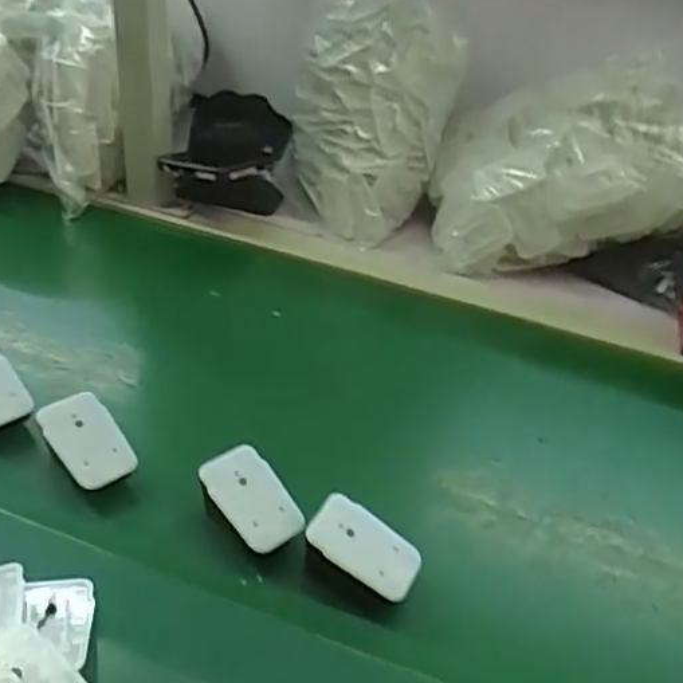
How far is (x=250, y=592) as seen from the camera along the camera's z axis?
0.463 m

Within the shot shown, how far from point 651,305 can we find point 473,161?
22.0 centimetres

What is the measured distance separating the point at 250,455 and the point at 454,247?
338 millimetres

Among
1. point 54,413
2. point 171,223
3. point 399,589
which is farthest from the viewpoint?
point 171,223

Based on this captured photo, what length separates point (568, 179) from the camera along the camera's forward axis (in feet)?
2.250

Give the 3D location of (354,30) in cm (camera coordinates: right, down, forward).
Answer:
(1.2, -27.2, 67.4)

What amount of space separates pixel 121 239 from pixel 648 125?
0.520m

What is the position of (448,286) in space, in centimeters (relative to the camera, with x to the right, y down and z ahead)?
(10.7, -5.5, 76.3)

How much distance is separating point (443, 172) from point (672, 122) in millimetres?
212

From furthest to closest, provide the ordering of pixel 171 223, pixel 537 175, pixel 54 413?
1. pixel 171 223
2. pixel 537 175
3. pixel 54 413

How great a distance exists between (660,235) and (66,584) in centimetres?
58.0

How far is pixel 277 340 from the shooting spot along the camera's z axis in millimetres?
722

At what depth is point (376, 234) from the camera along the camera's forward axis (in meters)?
0.796

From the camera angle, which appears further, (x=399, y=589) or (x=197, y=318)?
(x=197, y=318)

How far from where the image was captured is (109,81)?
708 millimetres

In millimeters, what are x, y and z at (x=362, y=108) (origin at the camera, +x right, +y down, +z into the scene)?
(20, -220, 723)

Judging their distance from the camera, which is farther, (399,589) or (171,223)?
(171,223)

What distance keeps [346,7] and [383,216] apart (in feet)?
0.648

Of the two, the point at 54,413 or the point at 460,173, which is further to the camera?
the point at 460,173

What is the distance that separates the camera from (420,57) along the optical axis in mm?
678

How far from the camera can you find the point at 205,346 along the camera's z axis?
73.6 centimetres

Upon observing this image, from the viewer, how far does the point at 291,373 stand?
73.8 centimetres

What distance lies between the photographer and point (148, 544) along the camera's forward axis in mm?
481
